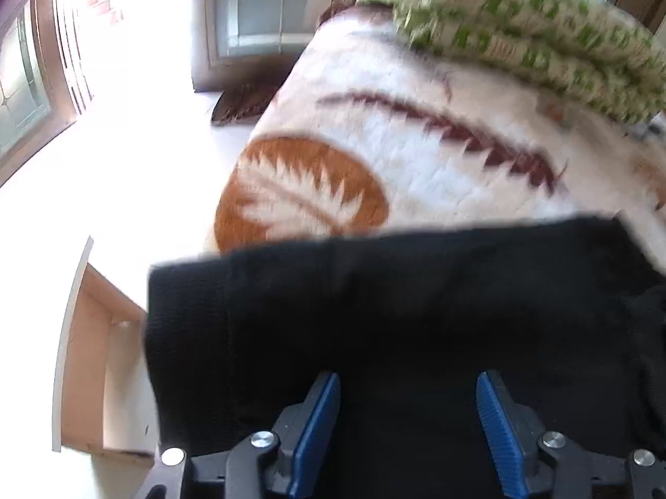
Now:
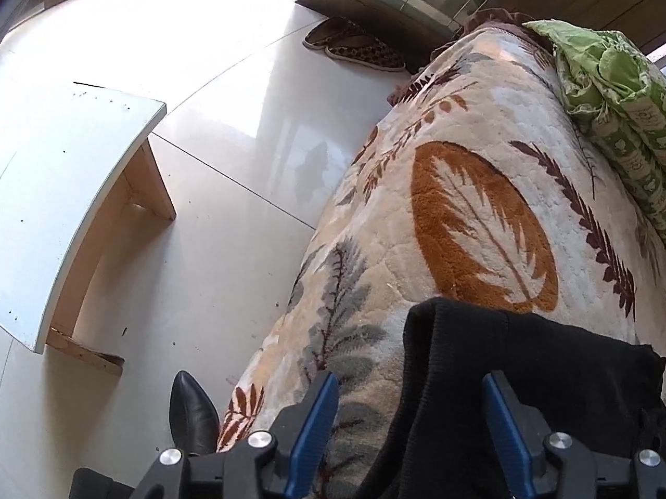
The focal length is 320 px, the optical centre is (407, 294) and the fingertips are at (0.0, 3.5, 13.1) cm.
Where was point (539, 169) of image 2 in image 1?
[353, 106]
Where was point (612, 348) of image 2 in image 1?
[493, 233]
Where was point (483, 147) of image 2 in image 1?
[285, 122]
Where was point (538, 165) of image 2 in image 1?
[353, 102]
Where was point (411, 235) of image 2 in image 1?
[212, 231]
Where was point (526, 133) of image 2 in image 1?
[339, 84]
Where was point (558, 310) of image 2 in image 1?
[392, 221]
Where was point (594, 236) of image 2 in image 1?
[457, 131]
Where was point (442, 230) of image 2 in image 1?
[234, 213]
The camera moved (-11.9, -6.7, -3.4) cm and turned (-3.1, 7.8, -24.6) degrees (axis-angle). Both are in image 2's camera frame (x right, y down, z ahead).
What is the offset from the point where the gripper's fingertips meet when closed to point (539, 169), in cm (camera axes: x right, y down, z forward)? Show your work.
In image 1: (353, 106)
Lens distortion: too large to triangulate
Depth ≈ 25.0 cm
Right of the camera ≈ 11.6 cm
Down from the camera ≈ -11.0 cm
Offset = (right, down, depth) - fingertips = (11.6, -11.0, 25.0) - (0.0, 3.5, 13.1) = (11.6, -14.5, 11.9) cm
Between the fingers? no
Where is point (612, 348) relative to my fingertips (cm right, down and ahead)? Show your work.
In image 1: (493, 233)
Lens distortion: too large to triangulate
Depth ≈ 20.4 cm
Right of the camera ≈ 15.5 cm
Down from the camera ≈ 4.1 cm
Offset = (right, down, depth) - fingertips = (15.5, 4.1, 20.4) - (0.0, 3.5, 13.1) = (15.5, 0.6, 7.3) cm
Between the fingers? no
